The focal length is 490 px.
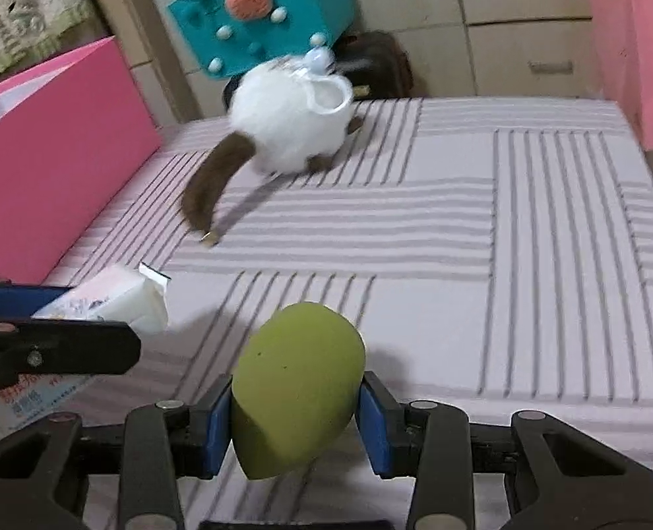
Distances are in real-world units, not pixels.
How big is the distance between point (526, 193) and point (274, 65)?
16.9 cm

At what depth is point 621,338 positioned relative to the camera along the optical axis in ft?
0.549

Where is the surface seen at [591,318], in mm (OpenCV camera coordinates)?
(108, 21, 178)

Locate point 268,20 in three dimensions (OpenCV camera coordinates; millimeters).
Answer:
(-102, -455, 828)

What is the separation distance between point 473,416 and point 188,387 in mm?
119

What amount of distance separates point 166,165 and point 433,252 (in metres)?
0.247

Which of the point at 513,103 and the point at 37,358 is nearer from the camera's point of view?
the point at 37,358

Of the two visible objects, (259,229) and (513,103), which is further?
(513,103)

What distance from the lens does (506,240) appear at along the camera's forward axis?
22.4 cm

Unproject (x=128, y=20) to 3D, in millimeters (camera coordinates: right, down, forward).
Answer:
(-551, -703, 1193)

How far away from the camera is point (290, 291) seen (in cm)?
23.5

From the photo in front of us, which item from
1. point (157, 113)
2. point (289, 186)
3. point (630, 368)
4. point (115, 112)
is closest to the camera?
point (630, 368)

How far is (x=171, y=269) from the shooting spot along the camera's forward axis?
0.889ft

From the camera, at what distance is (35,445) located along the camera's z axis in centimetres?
7.6

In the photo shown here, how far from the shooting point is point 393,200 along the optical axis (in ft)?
0.885

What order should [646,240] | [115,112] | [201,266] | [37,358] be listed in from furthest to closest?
[115,112] > [201,266] > [646,240] > [37,358]

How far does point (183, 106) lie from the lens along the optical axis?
4.558 feet

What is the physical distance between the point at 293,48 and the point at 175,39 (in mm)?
416

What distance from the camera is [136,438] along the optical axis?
0.273 ft

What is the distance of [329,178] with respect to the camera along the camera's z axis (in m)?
0.302

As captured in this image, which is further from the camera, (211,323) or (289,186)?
(289,186)

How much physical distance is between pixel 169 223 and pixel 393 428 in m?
0.246

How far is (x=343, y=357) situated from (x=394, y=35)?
100.3cm
